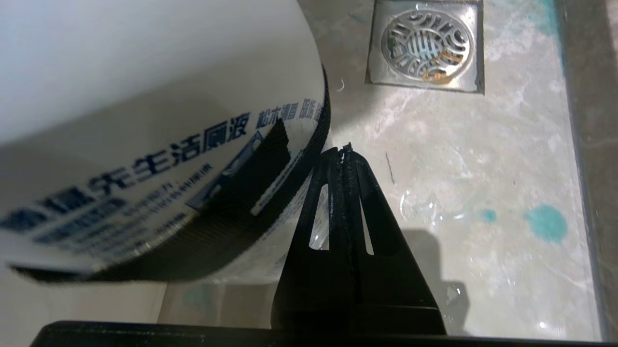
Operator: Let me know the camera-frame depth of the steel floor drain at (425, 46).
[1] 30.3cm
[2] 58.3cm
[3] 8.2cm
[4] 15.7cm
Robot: [1] 30.3cm
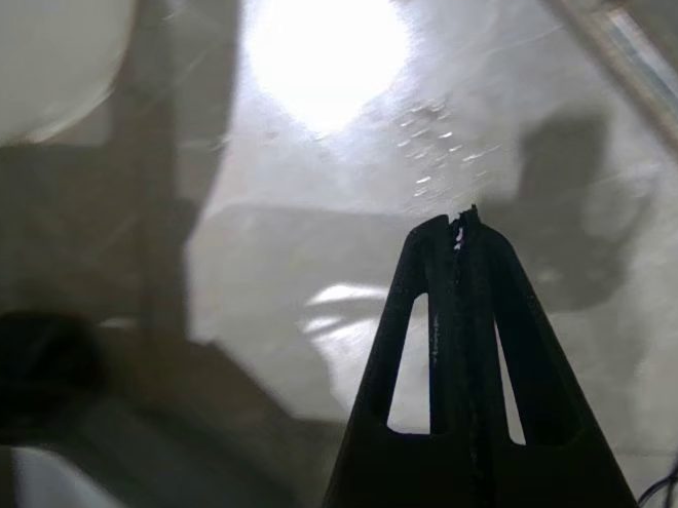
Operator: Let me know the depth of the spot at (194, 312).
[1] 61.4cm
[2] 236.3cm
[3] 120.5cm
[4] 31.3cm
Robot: [1] 61.4cm
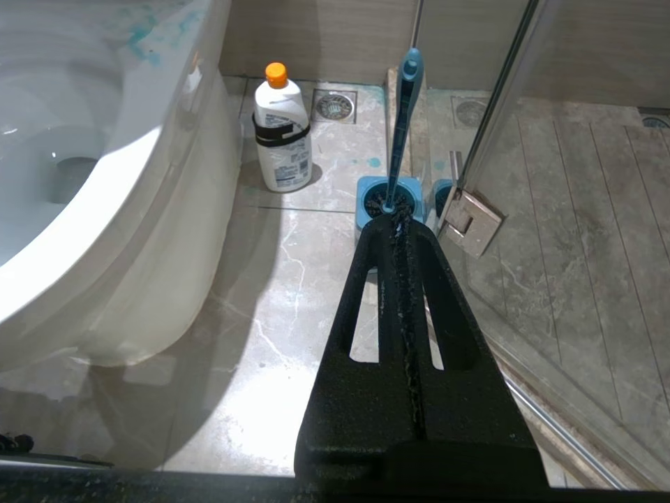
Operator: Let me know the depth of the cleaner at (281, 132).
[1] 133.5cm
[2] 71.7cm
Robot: [2] 71.7cm
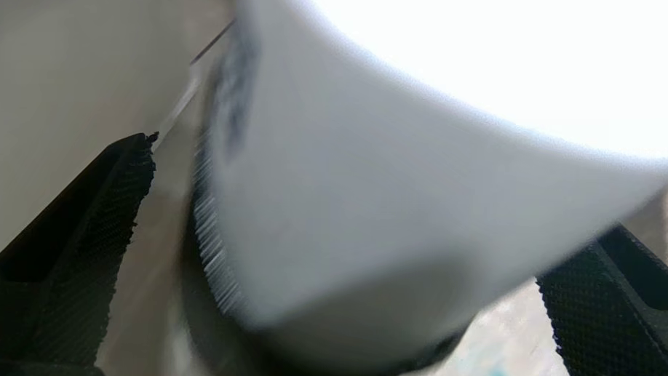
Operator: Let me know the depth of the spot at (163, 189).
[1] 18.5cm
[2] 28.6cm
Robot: [2] 28.6cm
